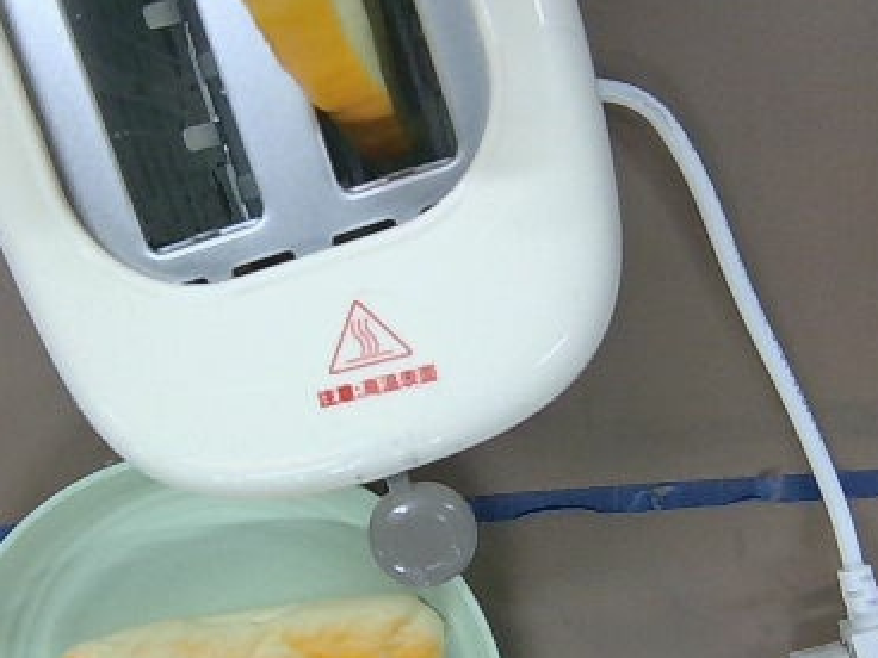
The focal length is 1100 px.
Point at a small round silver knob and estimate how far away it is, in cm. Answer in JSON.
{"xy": [423, 535], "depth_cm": 24.7}
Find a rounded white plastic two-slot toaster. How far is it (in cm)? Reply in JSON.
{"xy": [299, 320], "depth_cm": 22.5}
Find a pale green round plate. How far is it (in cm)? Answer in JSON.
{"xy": [84, 561], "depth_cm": 39.5}
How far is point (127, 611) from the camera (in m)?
0.40
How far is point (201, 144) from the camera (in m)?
0.26
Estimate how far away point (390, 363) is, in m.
0.23
